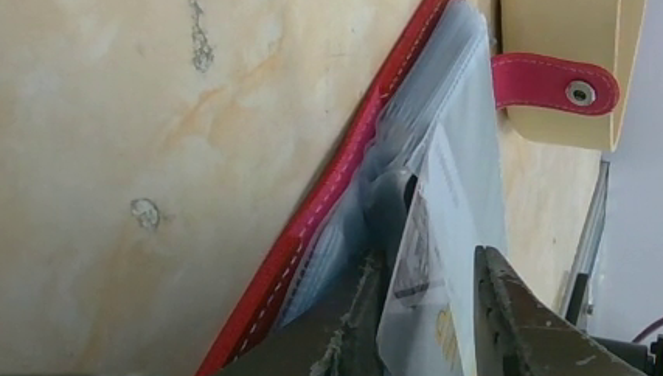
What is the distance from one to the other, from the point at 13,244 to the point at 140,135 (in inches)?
0.82

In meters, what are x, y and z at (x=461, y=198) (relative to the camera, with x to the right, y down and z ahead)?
(0.033, 0.003, 0.164)

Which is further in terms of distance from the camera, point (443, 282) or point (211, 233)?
point (443, 282)

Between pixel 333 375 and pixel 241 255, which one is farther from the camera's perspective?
pixel 241 255

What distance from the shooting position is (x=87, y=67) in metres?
0.081

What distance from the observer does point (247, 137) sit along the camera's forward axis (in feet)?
0.363

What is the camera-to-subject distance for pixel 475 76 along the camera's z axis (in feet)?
0.542

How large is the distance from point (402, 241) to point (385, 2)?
55 mm

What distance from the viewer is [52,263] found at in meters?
0.081

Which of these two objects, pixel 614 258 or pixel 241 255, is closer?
pixel 241 255

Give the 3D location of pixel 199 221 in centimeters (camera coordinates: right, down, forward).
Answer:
(-1.9, 0.5, 10.3)

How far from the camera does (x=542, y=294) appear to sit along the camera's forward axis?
418 millimetres

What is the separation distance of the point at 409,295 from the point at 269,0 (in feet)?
0.213

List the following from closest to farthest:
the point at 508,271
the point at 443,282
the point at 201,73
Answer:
the point at 201,73, the point at 508,271, the point at 443,282

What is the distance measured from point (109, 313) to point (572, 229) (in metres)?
0.480

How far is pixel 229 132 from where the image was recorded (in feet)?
0.348

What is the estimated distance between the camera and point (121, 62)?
0.085 metres

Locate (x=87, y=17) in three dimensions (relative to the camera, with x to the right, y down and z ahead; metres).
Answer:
(-0.027, -0.019, 0.080)

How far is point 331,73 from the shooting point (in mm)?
133

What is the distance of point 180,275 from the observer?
0.100 m

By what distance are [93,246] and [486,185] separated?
123 millimetres

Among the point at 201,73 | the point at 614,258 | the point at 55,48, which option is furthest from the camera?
the point at 614,258

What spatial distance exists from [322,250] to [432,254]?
0.033 meters
